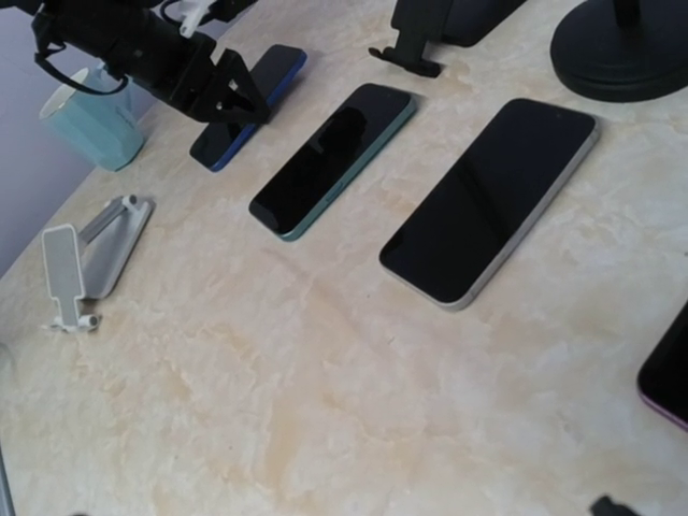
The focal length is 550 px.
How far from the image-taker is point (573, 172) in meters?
0.301

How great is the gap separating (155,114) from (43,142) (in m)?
0.161

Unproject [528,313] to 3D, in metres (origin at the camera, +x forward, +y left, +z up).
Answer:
(0.268, -0.096, -0.028)

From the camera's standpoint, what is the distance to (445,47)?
43.7 cm

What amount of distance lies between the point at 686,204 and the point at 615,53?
0.118 metres

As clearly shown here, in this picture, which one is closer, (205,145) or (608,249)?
(608,249)

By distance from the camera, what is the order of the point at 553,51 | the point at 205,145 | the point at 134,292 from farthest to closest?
the point at 205,145 → the point at 134,292 → the point at 553,51

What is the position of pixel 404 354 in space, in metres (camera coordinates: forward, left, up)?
(0.292, -0.035, -0.052)

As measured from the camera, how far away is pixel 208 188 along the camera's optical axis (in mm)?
501

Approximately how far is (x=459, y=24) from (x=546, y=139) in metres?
0.179

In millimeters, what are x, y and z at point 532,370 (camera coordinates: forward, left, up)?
(250, -92, -53)

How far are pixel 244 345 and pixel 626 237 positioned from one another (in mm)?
241

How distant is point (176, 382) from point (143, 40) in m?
0.267

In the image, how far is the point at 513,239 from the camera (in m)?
0.288

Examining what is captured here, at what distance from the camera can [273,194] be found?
425 millimetres

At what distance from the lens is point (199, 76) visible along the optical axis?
1.420 feet

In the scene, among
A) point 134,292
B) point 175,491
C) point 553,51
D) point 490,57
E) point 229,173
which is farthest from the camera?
point 229,173

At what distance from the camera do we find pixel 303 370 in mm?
321

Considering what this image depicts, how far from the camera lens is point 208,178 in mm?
511

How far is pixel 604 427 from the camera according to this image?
21.8 cm

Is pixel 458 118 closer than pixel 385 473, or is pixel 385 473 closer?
pixel 385 473

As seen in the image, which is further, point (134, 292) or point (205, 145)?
point (205, 145)

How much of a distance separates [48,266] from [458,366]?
403mm
